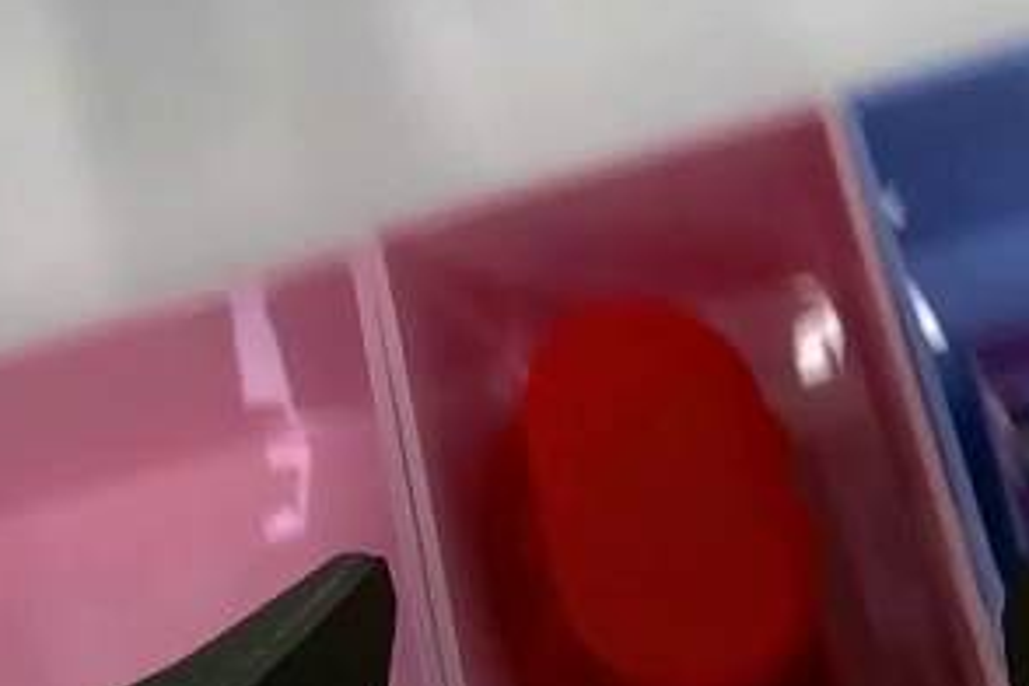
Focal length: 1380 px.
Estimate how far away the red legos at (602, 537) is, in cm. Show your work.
Actual size ~ 4.5 cm
Edges: (497, 569), (789, 482)
Size in pixels = sqrt((789 - 497)**2 + (569 - 482)**2) = 305 px
Distance from the camera = focal length * actual size / size in pixels = 1380 * 4.5 / 305 = 20.4 cm
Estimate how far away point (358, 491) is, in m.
0.266
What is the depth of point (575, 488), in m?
0.203
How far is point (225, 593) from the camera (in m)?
0.265
